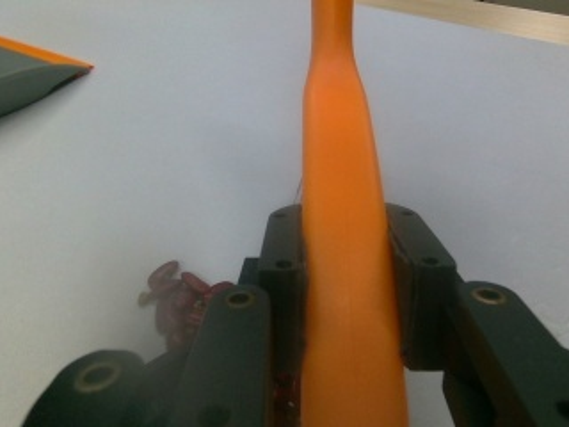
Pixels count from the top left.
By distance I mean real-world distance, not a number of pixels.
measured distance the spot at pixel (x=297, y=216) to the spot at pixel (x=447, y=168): 0.127 m
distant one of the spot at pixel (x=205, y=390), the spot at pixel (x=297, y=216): The spot at pixel (x=297, y=216)
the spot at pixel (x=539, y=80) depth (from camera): 0.246 m
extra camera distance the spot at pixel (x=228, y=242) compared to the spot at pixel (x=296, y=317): 0.103 m
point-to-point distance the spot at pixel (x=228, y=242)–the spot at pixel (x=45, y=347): 0.082 m
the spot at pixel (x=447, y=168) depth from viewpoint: 0.202 m
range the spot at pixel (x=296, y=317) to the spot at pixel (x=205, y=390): 0.030 m
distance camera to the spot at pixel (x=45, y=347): 0.156 m
